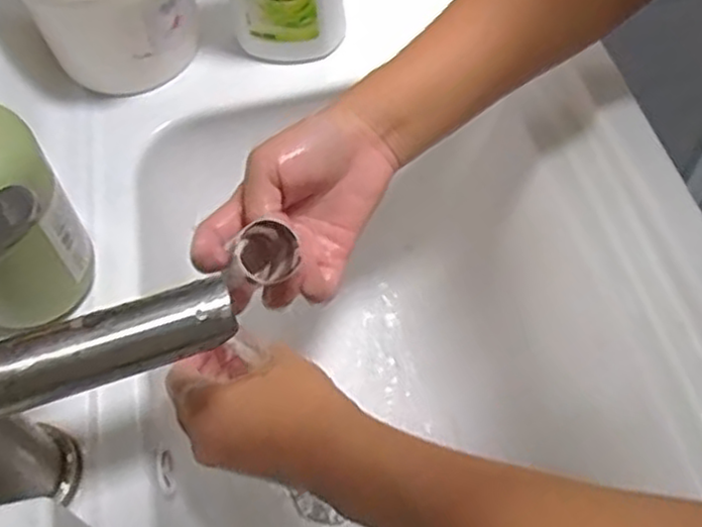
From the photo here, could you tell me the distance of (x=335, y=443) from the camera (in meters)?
0.349

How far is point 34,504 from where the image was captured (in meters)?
0.313

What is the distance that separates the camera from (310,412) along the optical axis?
0.365 metres

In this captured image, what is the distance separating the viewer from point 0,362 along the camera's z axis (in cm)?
29.8

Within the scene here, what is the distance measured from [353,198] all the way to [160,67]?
0.200 meters

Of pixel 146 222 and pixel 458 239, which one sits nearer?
pixel 146 222

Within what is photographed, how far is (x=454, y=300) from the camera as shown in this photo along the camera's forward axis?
575 mm

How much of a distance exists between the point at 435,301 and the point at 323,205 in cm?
19.2

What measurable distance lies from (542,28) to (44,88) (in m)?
0.345

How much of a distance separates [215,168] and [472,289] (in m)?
0.218

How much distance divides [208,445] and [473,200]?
0.300 metres

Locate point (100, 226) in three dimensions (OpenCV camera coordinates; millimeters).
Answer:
(-167, -26, 494)

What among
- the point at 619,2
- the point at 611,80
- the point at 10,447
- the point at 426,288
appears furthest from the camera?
the point at 426,288

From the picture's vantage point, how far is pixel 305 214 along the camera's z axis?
0.415m

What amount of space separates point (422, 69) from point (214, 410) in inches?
8.51

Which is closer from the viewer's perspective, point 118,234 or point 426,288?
point 118,234

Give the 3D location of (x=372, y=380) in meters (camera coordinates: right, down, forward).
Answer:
(0.017, 0.086, 0.563)

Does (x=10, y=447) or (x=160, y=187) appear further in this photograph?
(x=160, y=187)

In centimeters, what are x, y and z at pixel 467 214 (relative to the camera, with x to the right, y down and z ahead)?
(9.4, -4.0, 58.2)

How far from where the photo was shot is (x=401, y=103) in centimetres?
40.9

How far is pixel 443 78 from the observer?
16.11 inches

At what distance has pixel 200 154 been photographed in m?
0.523

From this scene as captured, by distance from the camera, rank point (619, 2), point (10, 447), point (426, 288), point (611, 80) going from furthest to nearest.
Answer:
point (426, 288)
point (611, 80)
point (619, 2)
point (10, 447)
